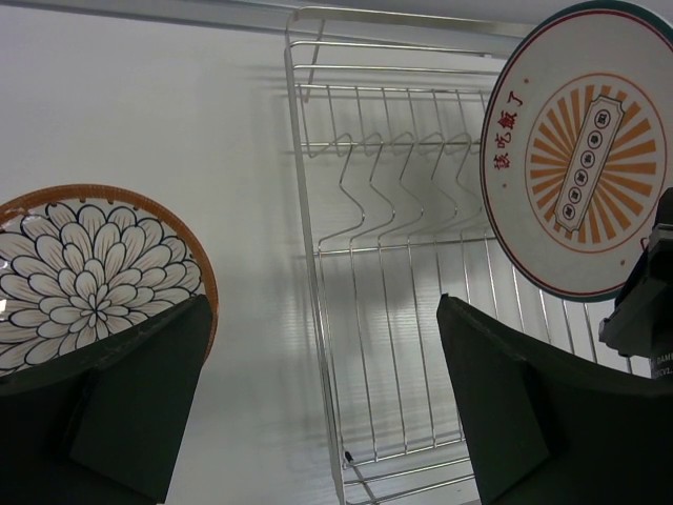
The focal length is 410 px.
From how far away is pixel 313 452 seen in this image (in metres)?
0.375

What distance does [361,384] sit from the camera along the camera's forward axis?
1.301ft

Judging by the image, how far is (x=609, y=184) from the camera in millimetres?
295

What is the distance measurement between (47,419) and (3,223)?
0.333m

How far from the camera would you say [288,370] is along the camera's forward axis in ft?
1.251

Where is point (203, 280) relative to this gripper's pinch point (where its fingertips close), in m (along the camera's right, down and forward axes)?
(-0.111, 0.005, 0.203)

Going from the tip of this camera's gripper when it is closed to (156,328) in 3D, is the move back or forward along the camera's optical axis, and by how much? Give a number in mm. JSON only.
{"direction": "back", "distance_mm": 42}

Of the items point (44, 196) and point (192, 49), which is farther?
point (192, 49)

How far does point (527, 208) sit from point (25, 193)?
1.414 feet

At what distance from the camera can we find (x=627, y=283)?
0.225m

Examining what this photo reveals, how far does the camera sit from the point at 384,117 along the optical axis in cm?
45.2

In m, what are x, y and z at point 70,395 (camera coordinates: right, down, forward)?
(-0.048, 0.025, 0.072)

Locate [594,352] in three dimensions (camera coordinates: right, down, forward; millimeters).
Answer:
(291, 115, 467)

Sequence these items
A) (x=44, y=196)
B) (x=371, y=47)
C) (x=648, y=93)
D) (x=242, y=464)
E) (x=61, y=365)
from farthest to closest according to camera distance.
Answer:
1. (x=371, y=47)
2. (x=242, y=464)
3. (x=44, y=196)
4. (x=648, y=93)
5. (x=61, y=365)

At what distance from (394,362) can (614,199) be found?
0.770ft

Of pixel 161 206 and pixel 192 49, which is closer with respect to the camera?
pixel 161 206

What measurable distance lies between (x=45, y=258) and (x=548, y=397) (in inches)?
15.24

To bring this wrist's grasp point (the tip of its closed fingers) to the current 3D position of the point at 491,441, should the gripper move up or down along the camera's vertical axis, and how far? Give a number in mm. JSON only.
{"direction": "down", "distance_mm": 27}

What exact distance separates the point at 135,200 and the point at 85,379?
0.299m

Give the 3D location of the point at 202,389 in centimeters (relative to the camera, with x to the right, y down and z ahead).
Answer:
(-12.1, 12.0, 35.9)

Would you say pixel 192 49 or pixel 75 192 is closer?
pixel 75 192

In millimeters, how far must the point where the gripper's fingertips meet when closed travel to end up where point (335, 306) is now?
256

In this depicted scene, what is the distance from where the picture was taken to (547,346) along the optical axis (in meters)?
0.090

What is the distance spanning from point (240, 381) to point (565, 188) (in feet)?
1.045

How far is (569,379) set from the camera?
70 mm

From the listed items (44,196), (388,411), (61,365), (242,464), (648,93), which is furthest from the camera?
(388,411)

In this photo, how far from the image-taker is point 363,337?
40.5cm
